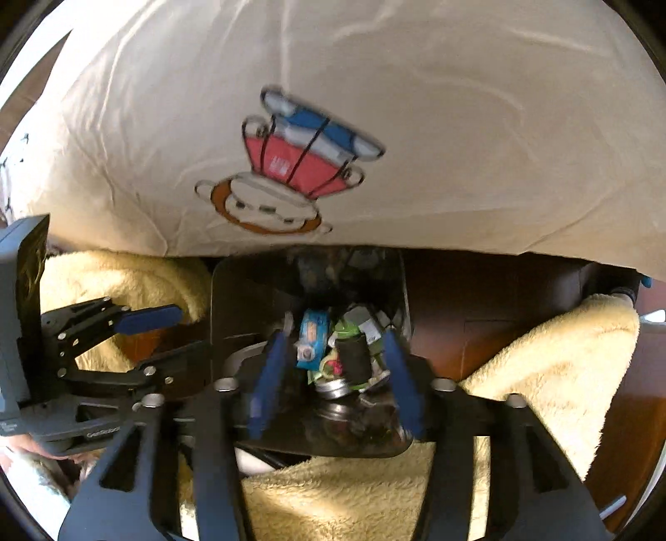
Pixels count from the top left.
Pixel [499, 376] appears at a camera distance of 0.232 meters.
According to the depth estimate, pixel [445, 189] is 0.104 meters from the camera.
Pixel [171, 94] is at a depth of 0.064 meters.
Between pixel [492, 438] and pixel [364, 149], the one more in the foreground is pixel [492, 438].
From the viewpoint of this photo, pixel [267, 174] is 0.112 meters away.
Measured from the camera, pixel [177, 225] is 0.170 meters away.
